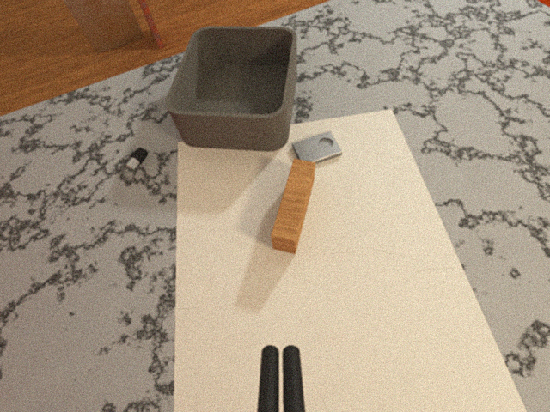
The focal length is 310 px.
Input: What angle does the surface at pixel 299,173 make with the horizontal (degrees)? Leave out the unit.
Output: 0
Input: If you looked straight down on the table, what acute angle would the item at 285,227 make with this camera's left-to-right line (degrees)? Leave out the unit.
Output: 75
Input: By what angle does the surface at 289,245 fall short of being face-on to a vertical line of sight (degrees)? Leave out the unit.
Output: 90
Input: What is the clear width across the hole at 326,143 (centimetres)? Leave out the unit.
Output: 2
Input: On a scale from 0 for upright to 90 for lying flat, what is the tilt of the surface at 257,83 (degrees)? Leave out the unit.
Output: 90
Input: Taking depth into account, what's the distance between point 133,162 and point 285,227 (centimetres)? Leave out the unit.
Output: 28
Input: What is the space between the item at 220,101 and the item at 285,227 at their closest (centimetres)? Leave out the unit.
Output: 6
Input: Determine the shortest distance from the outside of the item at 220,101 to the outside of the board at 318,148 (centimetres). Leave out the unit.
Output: 1
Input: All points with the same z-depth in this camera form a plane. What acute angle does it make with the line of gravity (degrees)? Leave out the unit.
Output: 61
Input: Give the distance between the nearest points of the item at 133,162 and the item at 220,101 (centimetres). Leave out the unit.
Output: 6
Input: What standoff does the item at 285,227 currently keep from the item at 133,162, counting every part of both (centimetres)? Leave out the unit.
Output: 24
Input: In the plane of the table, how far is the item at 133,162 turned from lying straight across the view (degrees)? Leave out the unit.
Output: 64
